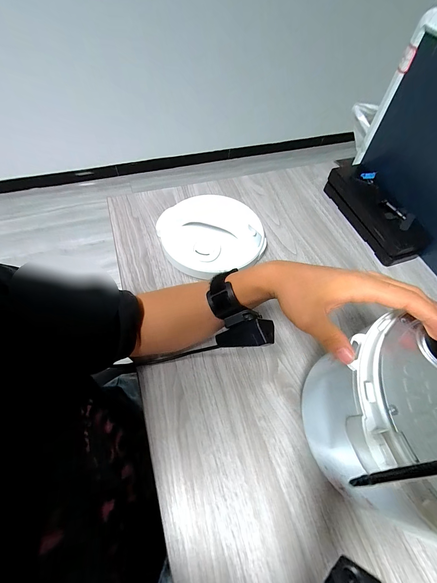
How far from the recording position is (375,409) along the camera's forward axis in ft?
0.665

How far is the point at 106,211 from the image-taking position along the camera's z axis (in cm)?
148.2

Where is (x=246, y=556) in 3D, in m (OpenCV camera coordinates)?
(0.032, 0.302, 0.286)

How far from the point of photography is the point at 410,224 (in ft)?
1.604

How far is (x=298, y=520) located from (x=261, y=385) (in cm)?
15.7

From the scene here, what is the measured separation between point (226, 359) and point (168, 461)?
6.11 inches

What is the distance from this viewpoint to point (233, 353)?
40.0 cm

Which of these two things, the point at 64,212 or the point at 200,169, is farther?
the point at 200,169

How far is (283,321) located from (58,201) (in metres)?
1.682

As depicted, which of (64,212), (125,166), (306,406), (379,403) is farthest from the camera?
(125,166)

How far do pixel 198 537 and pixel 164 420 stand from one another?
131 millimetres

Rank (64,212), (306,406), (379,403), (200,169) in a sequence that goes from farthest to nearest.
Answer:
(200,169), (64,212), (306,406), (379,403)

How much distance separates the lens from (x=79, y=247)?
1.367 m

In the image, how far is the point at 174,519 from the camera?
0.299 m

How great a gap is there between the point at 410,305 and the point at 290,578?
0.323 m

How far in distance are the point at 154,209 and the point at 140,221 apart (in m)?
0.041

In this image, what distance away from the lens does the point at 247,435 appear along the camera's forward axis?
345mm

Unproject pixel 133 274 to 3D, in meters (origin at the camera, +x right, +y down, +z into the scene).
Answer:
(-0.156, -0.031, 0.459)

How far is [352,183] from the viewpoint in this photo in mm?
557

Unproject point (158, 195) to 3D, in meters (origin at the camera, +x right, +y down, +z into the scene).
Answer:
(-0.135, -0.216, 0.564)

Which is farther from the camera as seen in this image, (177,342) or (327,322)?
(177,342)

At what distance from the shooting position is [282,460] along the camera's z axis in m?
0.332

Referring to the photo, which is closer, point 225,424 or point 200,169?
point 225,424
